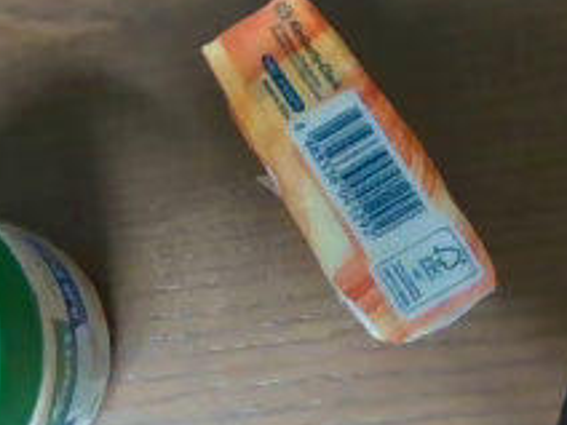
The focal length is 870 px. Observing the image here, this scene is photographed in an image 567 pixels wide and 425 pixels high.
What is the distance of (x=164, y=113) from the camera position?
0.24m

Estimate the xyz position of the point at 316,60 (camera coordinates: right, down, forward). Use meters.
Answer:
(0.006, -0.032, 0.185)

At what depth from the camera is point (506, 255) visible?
0.23m

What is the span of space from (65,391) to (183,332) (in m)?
0.05

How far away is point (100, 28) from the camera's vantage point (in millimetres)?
242

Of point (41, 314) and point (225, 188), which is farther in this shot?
point (225, 188)

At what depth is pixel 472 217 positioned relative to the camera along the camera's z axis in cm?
23.0

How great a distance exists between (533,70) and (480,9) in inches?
0.82

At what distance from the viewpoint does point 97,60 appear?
0.24 meters

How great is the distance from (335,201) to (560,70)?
0.284 feet

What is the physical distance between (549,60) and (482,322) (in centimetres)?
6.8

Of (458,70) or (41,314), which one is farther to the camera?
(458,70)

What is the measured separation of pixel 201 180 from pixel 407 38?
6.6 cm

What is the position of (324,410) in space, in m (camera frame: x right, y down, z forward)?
(0.009, 0.048, 0.225)

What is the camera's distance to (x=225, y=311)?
230 millimetres

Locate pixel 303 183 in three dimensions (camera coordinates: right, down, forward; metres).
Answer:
(0.003, -0.006, 0.182)

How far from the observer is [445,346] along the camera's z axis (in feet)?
0.74

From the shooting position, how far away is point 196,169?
0.772 ft

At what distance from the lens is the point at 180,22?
0.24 metres

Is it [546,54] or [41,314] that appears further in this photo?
[546,54]

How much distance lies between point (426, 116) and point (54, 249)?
0.10 meters
